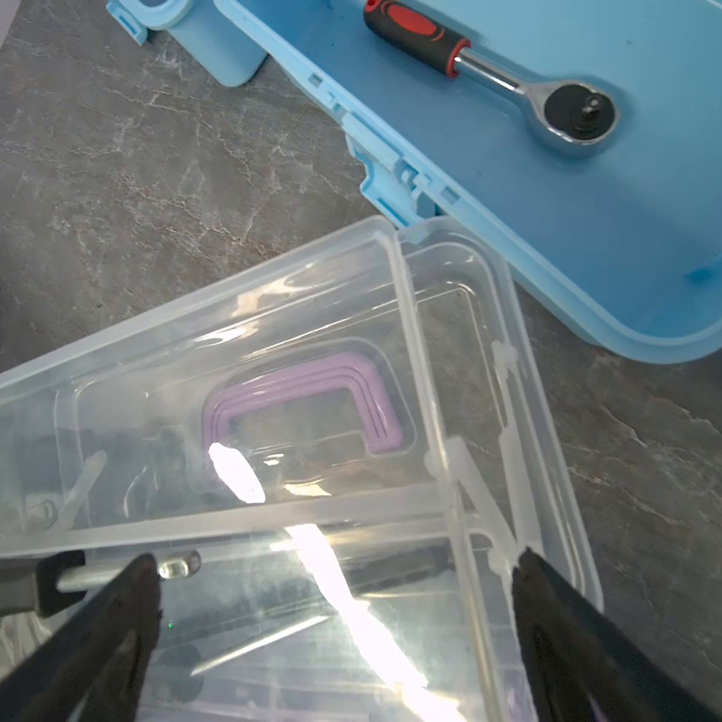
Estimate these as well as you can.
Lining up the fingers on the handle at pixel x=419, y=36 means moving them 0.046 m to the right and 0.132 m up.
Measured in the wrist cam image, the ratchet wrench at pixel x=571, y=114's vertical distance from the end effector's aim line is 0.096 m up.
Along where the gripper points, the separation between its tips and the ratchet wrench is 0.154 m.
